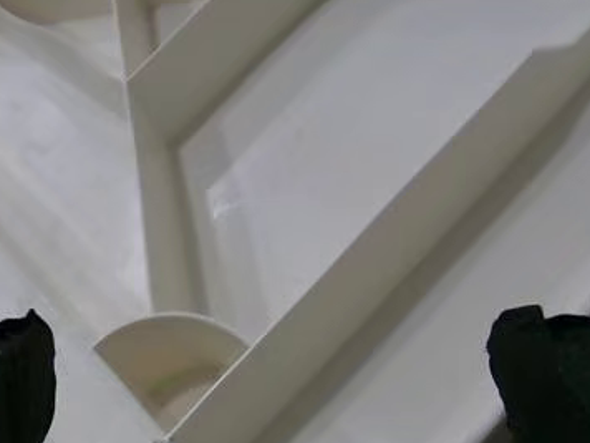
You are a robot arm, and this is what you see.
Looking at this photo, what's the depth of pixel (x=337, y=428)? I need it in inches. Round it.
~6 inches
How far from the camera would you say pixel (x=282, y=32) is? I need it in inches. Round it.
~9 inches
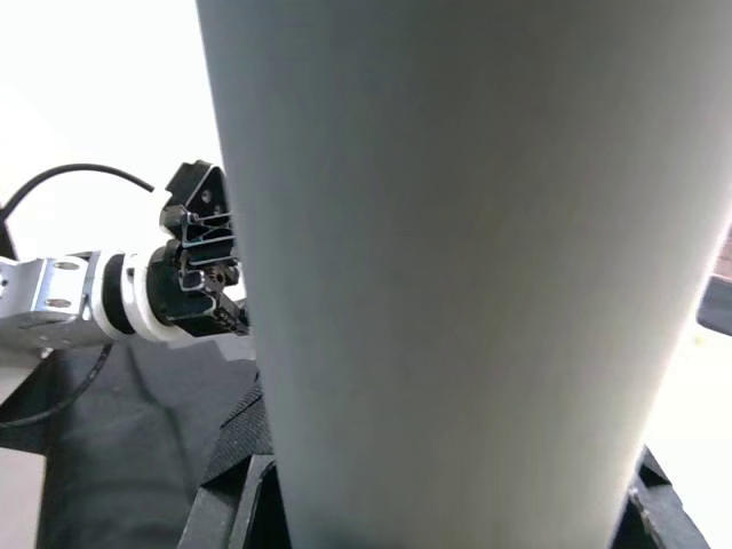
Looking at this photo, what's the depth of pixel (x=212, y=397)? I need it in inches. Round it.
~15 inches
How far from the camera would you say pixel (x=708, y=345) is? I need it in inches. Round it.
~17 inches
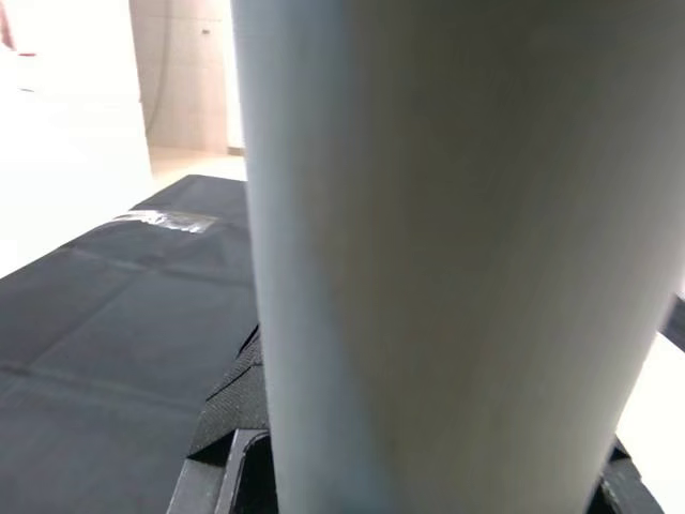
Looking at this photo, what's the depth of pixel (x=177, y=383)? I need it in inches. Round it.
~14 inches
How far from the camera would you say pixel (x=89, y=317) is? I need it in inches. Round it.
~16 inches
